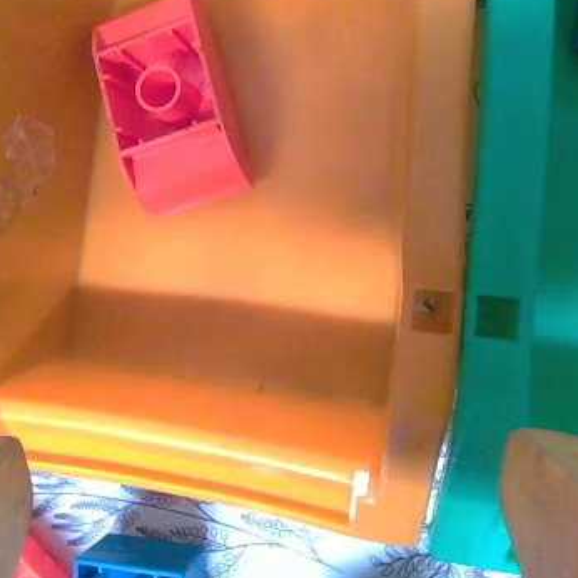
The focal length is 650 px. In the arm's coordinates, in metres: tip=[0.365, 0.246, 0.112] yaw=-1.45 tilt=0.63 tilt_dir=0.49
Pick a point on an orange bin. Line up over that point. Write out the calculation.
Orange bin: at (269, 299)
Spot straight below the gripper: (347, 388)
Error right in the image ≈ -0.022 m
Error up in the image ≈ 0.026 m
Image right, in the arm's axes = (cos(yaw), sin(yaw)) = (cos(-1.45), sin(-1.45)) = (0.121, -0.993)
Image up, in the arm's axes = (-sin(yaw), cos(yaw)) = (0.993, 0.121)
Move = error right × image right + error up × image up = -0.022 × (0.121, -0.993) + 0.026 × (0.993, 0.121) = (0.023, 0.025) m
New position = tip + move = (0.365, 0.246) + (0.023, 0.025) = (0.388, 0.271) m
Distance to move = √(0.023² + 0.025²) = 0.034 m
Lined up already (within 0.02 m)? 0.034 ≥ 0.02, so no
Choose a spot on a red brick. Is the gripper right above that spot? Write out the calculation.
Red brick: at (171, 102)
Spot straight below the gripper: (347, 388)
Error right in the image ≈ -0.043 m
Error up in the image ≈ 0.080 m
Image right, in the arm's axes = (cos(yaw), sin(yaw)) = (cos(-1.45), sin(-1.45)) = (0.121, -0.993)
Image up, in the arm's axes = (-sin(yaw), cos(yaw)) = (0.993, 0.121)
Move = error right × image right + error up × image up = -0.043 × (0.121, -0.993) + 0.080 × (0.993, 0.121) = (0.074, 0.052) m
New position = tip + move = (0.365, 0.246) + (0.074, 0.052) = (0.439, 0.298) m
Distance to move = √(0.074² + 0.052²) = 0.090 m
Lined up (within 0.02 m)? 0.090 ≥ 0.02, so no
